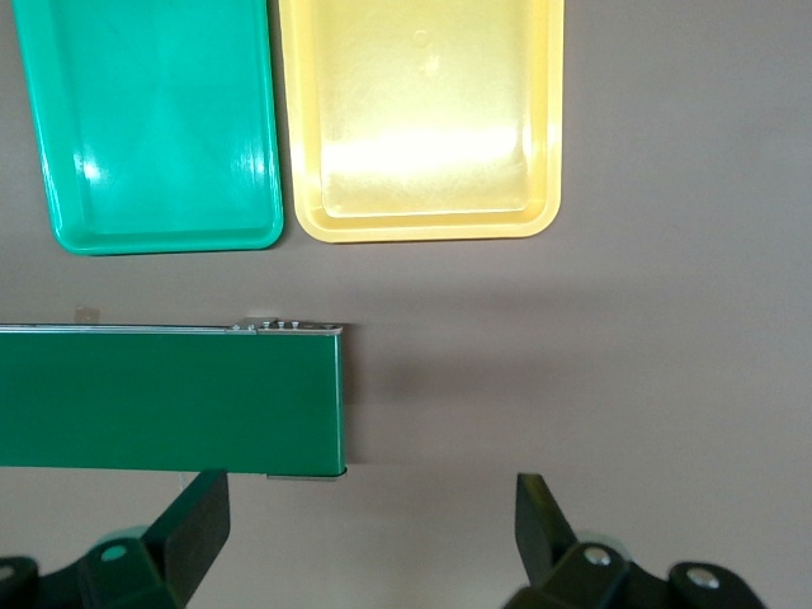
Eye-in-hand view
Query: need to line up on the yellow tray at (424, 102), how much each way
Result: 0.029 m right and 0.226 m up, roughly.
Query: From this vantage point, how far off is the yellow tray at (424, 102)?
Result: Roughly 0.492 m.
